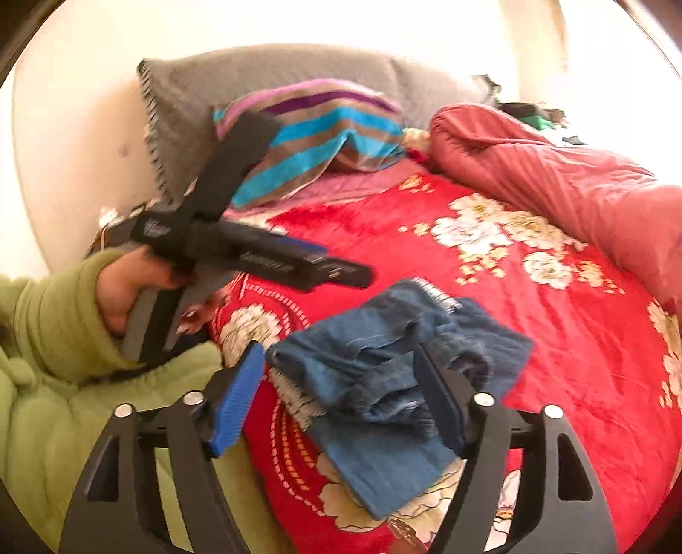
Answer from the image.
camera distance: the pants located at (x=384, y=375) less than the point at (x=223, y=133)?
yes
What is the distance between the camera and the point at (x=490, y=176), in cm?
around 63.4 cm
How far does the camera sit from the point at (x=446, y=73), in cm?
around 108.4 cm
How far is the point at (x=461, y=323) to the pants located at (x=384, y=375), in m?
around 0.128 m
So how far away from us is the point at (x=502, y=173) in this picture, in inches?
around 23.5 in
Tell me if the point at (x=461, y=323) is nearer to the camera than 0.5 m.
yes
